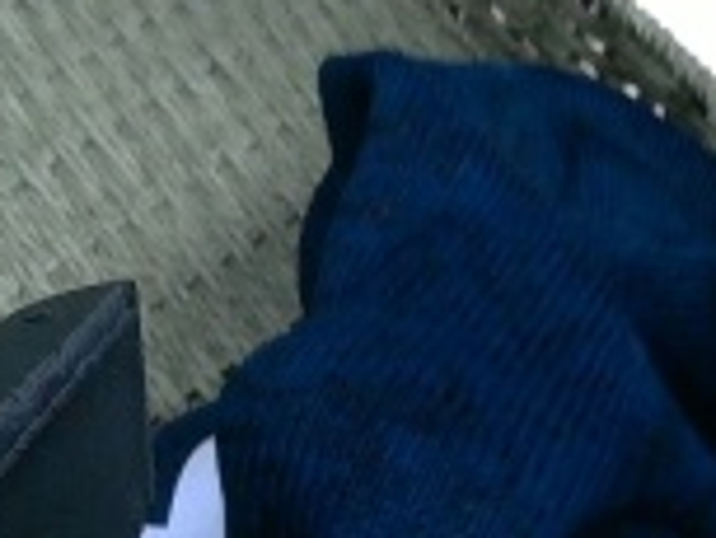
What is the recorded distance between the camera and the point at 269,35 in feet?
0.940

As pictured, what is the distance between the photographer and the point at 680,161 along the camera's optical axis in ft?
0.642

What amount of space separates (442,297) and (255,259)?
12.5 cm

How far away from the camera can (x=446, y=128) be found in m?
0.159

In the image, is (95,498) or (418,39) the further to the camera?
(418,39)

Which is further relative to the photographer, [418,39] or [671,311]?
[418,39]

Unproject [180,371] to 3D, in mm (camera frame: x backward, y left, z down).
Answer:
(-249, 42, 25)

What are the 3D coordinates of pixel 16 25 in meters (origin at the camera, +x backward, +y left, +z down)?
(-0.293, 0.095, -0.068)

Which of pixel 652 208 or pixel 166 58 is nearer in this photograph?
pixel 652 208

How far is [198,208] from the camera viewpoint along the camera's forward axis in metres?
0.267

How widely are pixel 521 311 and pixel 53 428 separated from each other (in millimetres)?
75

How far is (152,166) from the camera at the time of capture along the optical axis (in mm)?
273

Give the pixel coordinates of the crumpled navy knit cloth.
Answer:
(554, 465)

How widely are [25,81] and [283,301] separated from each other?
9.8 centimetres

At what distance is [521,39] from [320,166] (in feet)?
0.201

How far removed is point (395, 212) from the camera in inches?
5.90

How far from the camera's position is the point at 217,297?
10.09 inches

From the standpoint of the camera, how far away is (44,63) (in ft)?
0.945
